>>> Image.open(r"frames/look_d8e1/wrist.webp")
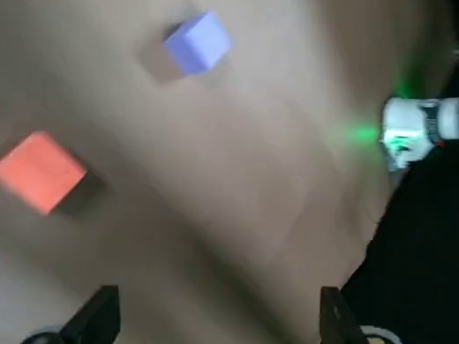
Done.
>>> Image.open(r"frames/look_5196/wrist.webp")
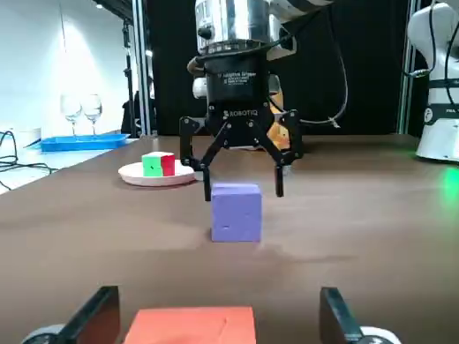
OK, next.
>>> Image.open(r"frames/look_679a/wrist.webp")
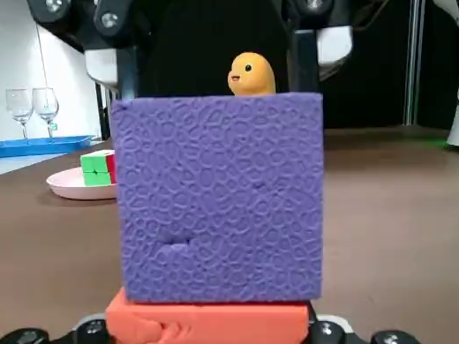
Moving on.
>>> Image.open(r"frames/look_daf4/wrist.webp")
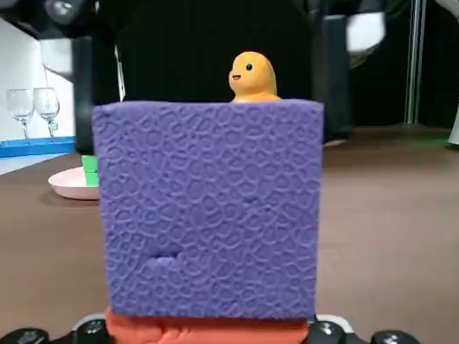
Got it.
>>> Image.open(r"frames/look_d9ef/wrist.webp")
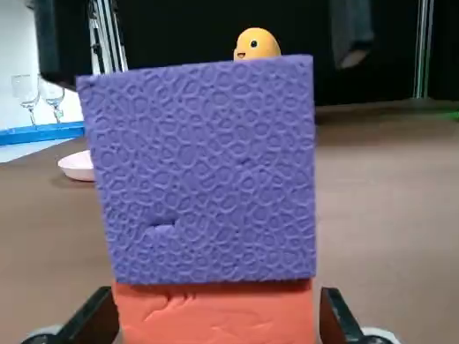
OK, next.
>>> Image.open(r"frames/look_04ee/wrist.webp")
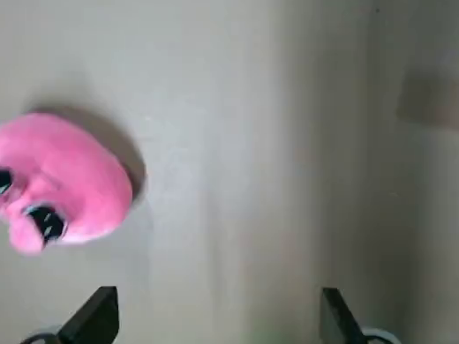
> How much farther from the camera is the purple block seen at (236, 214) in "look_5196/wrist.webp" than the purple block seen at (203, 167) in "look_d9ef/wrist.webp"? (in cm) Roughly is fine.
31 cm
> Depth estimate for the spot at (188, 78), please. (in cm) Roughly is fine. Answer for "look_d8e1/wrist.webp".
55 cm
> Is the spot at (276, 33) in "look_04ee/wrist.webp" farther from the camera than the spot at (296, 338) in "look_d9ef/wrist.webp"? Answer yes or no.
Yes
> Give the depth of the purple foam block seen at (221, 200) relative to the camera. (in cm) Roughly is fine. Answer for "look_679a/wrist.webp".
9 cm
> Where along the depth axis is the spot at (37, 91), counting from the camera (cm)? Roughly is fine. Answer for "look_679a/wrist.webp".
117 cm
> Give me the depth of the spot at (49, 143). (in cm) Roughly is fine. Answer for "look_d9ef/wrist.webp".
95 cm
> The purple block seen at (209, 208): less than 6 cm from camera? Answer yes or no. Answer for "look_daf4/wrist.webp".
No
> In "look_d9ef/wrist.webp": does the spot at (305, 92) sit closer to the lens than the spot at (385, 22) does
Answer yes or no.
Yes
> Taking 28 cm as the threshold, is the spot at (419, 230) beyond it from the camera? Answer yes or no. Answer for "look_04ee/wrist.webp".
Yes
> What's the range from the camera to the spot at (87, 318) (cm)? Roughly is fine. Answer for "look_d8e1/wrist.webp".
12 cm
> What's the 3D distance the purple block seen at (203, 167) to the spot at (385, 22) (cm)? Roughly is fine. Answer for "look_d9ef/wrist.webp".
140 cm
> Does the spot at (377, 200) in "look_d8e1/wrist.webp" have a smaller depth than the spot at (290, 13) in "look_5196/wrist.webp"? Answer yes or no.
No
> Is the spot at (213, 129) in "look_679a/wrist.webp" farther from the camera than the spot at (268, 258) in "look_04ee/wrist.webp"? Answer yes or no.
No
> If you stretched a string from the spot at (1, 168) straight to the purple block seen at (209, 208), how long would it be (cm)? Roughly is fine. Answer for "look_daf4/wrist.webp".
89 cm
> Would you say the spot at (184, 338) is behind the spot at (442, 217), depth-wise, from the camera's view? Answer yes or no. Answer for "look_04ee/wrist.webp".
Yes
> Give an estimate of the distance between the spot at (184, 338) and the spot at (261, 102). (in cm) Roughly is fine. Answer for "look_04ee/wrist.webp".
45 cm
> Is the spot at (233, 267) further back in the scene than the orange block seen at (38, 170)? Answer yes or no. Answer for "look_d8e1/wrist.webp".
Yes
